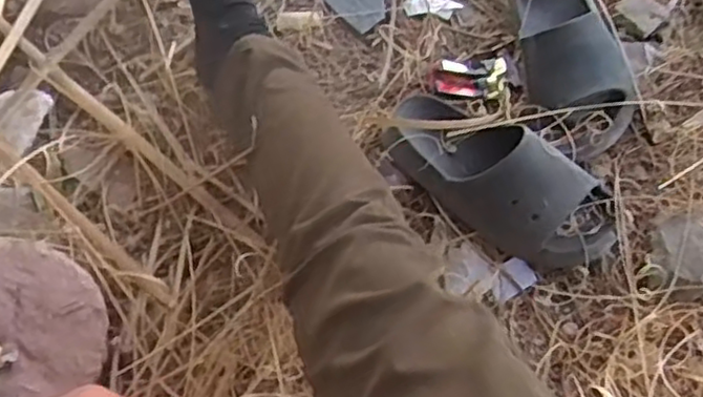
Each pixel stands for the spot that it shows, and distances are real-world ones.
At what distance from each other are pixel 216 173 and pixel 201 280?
0.128 meters

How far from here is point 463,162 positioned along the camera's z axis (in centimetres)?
82.0

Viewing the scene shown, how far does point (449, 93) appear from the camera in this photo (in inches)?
35.15

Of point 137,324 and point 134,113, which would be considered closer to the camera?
point 137,324

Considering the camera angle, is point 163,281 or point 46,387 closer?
point 46,387

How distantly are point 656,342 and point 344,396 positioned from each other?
0.377 m

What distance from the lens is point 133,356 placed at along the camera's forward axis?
77.2 cm

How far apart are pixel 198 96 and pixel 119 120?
0.099m

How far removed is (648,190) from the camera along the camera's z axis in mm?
821

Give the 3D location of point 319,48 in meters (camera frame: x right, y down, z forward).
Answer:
(-0.040, -0.193, 0.960)

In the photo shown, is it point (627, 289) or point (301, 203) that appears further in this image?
point (627, 289)

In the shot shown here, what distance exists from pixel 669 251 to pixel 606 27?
273mm

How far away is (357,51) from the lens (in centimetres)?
95.0

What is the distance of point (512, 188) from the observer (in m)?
0.769

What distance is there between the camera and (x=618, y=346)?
2.459 ft

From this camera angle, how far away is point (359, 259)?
59.7cm

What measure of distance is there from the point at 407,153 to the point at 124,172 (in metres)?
0.342

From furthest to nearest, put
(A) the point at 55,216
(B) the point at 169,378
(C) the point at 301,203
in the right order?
(A) the point at 55,216 → (B) the point at 169,378 → (C) the point at 301,203

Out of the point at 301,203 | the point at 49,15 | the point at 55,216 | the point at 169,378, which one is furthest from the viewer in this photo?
the point at 49,15

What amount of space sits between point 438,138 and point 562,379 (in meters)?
0.299

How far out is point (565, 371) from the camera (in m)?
0.755

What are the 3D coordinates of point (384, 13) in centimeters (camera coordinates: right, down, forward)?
(4.4, -24.2, 96.6)

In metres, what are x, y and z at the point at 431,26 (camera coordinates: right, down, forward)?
(0.104, -0.221, 0.945)
